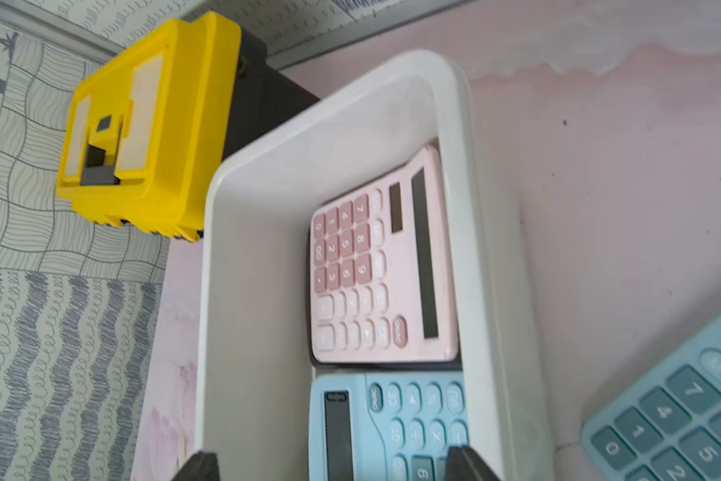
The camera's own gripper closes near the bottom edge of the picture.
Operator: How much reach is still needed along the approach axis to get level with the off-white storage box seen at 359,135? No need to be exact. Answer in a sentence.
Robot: The gripper's remaining advance to be level with the off-white storage box seen at 359,135 is 19 centimetres.
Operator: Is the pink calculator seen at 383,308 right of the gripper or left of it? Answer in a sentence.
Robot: To reach the pink calculator seen at 383,308, the hand has to go right.
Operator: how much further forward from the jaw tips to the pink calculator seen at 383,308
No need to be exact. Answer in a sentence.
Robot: Looking down the gripper's axis, the fingertips are behind the pink calculator seen at 383,308 by 16 centimetres.
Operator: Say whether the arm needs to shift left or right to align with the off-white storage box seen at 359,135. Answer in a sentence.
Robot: With respect to the fingers, the off-white storage box seen at 359,135 is located on the right.
